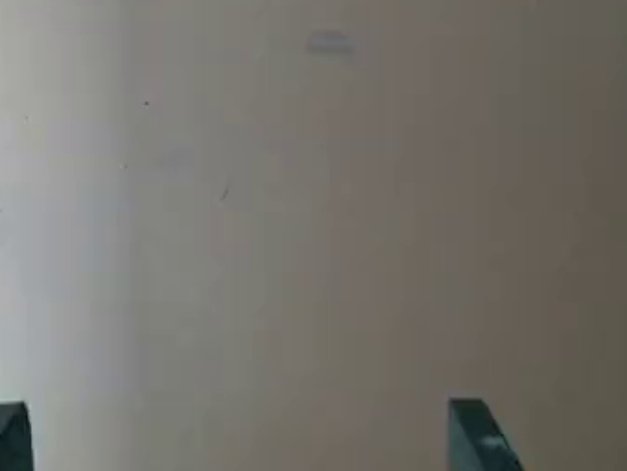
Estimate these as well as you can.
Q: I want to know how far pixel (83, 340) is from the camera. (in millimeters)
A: 614 mm or so.
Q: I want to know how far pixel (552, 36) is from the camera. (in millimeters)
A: Roughly 584 mm from the viewpoint.
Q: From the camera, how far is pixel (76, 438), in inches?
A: That's 24.6 in.
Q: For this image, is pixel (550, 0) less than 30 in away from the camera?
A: Yes.
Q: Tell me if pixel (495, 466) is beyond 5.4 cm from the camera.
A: Yes.
